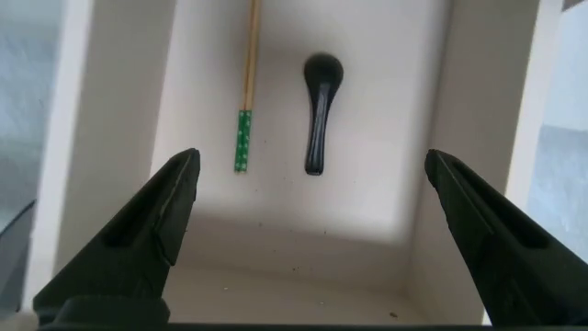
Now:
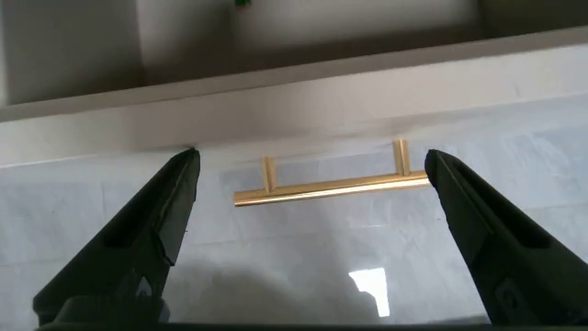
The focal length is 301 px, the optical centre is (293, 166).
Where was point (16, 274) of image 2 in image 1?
out of view
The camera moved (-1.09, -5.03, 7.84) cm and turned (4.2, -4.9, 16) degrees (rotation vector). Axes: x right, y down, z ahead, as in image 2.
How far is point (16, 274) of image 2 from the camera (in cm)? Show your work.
In image 1: out of view, so can't triangulate
Depth by eye ≈ 75.2 cm
